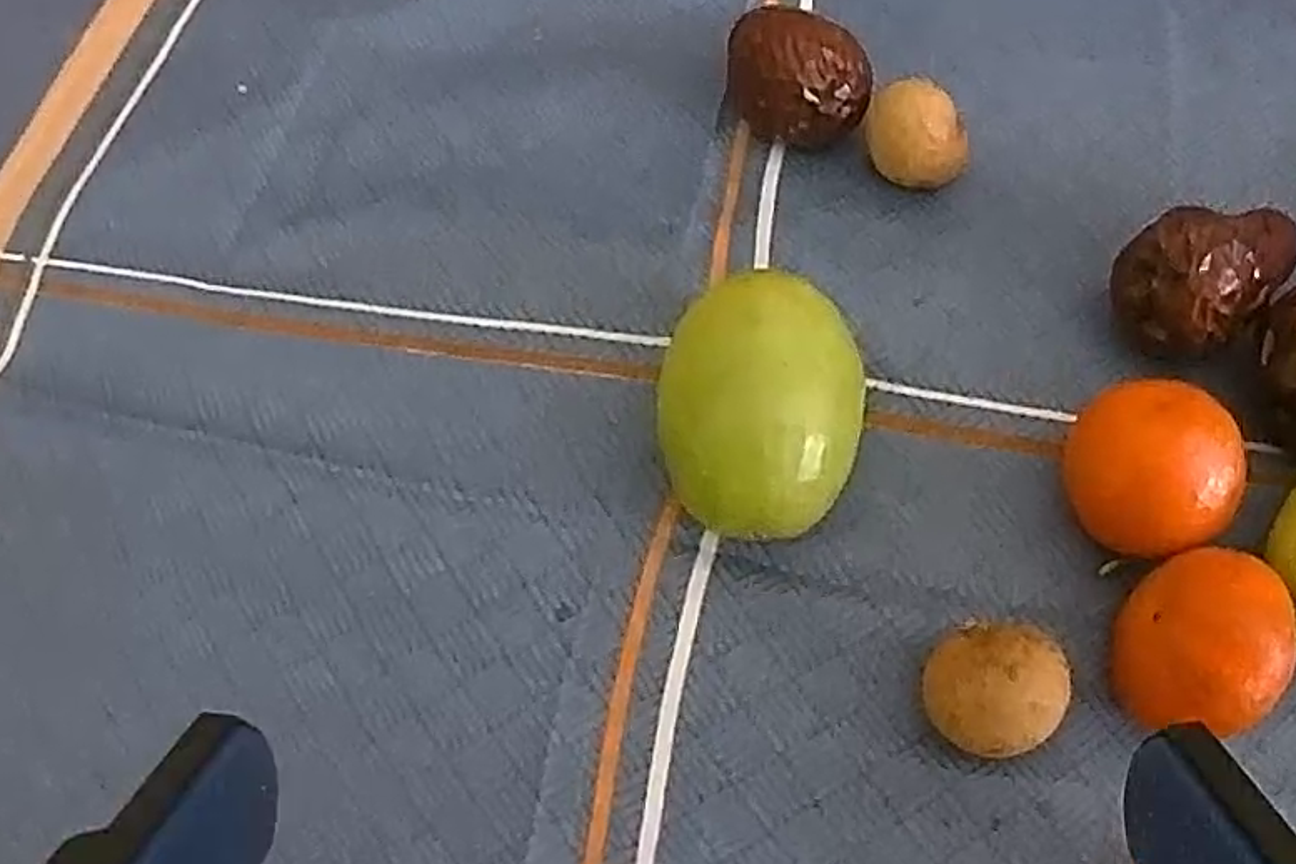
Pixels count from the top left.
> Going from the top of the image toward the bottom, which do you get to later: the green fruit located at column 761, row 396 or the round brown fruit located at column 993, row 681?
the round brown fruit
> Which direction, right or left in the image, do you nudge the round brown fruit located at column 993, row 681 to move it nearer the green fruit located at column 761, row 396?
left
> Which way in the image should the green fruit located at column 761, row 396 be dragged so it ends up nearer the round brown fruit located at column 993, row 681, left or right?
right
